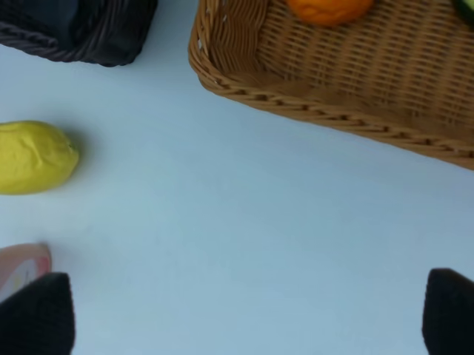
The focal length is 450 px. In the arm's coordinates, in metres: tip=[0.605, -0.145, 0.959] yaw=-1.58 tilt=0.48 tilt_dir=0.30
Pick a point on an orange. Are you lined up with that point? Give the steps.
Orange: pixel (324, 12)
Where the gripper would land: (289, 239)
Offset right in the picture: about 0.028 m
Offset up in the picture: about 0.153 m
Picture right, in the arm's axes = (cos(yaw), sin(yaw)) = (cos(-1.58), sin(-1.58)) = (-0.009, -1.000)
Picture up, in the arm's axes = (-sin(yaw), cos(yaw)) = (1.000, -0.009)
Move = offset right * picture right + offset up * picture up = 0.028 * (-0.009, -1.000) + 0.153 * (1.000, -0.009) = (0.153, -0.029) m
Target = tip + move = (0.605, -0.145) + (0.153, -0.029) = (0.758, -0.174) m
Distance to move = sqrt(0.153^2 + (-0.029)^2) = 0.156 m
Lined up (within 0.02 m)? 0.156 >= 0.02, so no
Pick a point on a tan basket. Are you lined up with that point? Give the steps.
Tan basket: pixel (387, 78)
Where the gripper would land: (289, 239)
Offset right in the picture: about 0.072 m
Offset up in the picture: about 0.117 m
Picture right, in the arm's axes = (cos(yaw), sin(yaw)) = (cos(-1.58), sin(-1.58)) = (-0.009, -1.000)
Picture up, in the arm's axes = (-sin(yaw), cos(yaw)) = (1.000, -0.009)
Move = offset right * picture right + offset up * picture up = 0.072 * (-0.009, -1.000) + 0.117 * (1.000, -0.009) = (0.116, -0.073) m
Target = tip + move = (0.605, -0.145) + (0.116, -0.073) = (0.721, -0.218) m
Distance to move = sqrt(0.116^2 + (-0.073)^2) = 0.137 m
Lined up (within 0.02 m)? 0.137 >= 0.02, so no
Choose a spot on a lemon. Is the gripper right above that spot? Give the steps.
Lemon: pixel (38, 157)
Where the gripper would land: (289, 239)
Offset right in the picture: about -0.187 m
Offset up in the picture: about 0.065 m
Picture right, in the arm's axes = (cos(yaw), sin(yaw)) = (cos(-1.58), sin(-1.58)) = (-0.009, -1.000)
Picture up, in the arm's axes = (-sin(yaw), cos(yaw)) = (1.000, -0.009)
Move = offset right * picture right + offset up * picture up = -0.187 * (-0.009, -1.000) + 0.065 * (1.000, -0.009) = (0.067, 0.186) m
Target = tip + move = (0.605, -0.145) + (0.067, 0.186) = (0.672, 0.041) m
Distance to move = sqrt(0.067^2 + 0.186^2) = 0.198 m
Lined up (within 0.02 m)? 0.198 >= 0.02, so no
